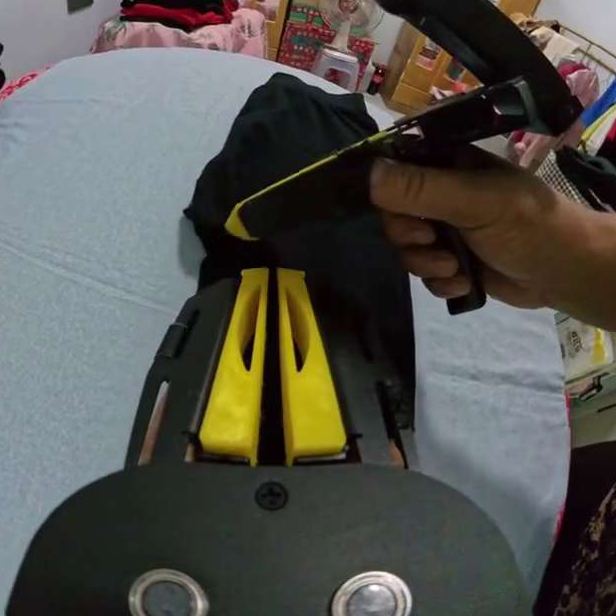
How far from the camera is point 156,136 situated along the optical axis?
274mm

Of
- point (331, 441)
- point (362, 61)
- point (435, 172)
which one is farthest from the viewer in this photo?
point (362, 61)

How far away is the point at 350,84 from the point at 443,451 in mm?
2446

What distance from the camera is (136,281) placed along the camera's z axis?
199 mm

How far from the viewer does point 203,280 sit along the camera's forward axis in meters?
0.212

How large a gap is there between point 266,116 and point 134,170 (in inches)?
6.90

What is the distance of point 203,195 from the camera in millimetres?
228

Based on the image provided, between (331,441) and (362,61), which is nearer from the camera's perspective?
(331,441)

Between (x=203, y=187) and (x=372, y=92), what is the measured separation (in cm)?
331.9

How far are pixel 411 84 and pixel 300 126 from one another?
9.841ft

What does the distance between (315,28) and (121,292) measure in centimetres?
274.1

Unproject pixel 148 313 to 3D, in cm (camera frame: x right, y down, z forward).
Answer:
(-12.2, 0.6, 19.2)

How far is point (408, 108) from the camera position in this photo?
2407 mm

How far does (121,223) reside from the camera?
0.705ft

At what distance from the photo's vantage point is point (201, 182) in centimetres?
23.2

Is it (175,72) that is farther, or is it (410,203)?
(175,72)

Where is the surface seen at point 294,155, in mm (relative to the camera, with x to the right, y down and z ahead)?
(-12, -172, 288)

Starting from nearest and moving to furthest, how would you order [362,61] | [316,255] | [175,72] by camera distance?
[316,255], [175,72], [362,61]

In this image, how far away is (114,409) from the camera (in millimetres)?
158

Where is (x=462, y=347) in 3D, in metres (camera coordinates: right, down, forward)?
(0.157, 0.042, 0.263)

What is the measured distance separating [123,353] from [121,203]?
154 millimetres

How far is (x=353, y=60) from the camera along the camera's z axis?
1.581 metres

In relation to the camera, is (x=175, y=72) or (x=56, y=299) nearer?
(x=56, y=299)
